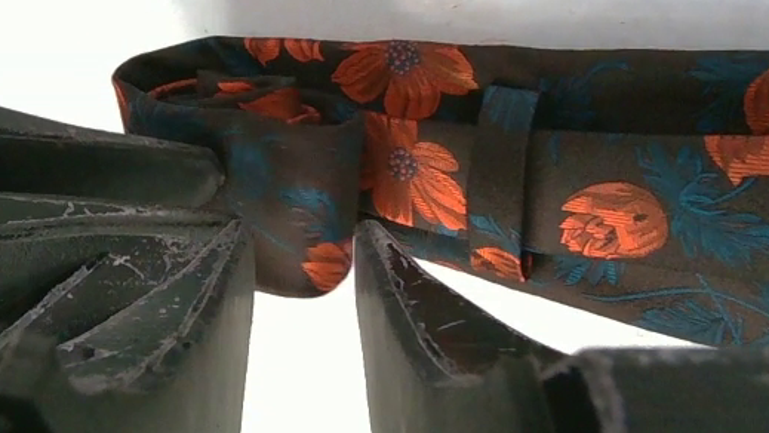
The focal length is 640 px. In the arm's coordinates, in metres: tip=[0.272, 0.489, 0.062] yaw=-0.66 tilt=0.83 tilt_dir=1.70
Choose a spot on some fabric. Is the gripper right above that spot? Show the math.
Fabric: pixel (680, 190)
Where the gripper would land: (385, 183)
Gap right in the image: about 0.070 m
Gap up in the image: about 0.015 m
Image right, in the arm's axes = (cos(yaw), sin(yaw)) = (cos(-0.66), sin(-0.66)) = (0.790, -0.613)
Image up, in the arm's axes = (-sin(yaw), cos(yaw)) = (0.613, 0.790)
Move = gap right * image right + gap up * image up = 0.070 * (0.790, -0.613) + 0.015 * (0.613, 0.790) = (0.064, -0.031) m
Goal = tip + move = (0.272, 0.489) + (0.064, -0.031) = (0.336, 0.458) m
Distance to move = sqrt(0.064^2 + (-0.031)^2) = 0.071 m
Lined up (within 0.02 m)? 0.071 >= 0.02, so no
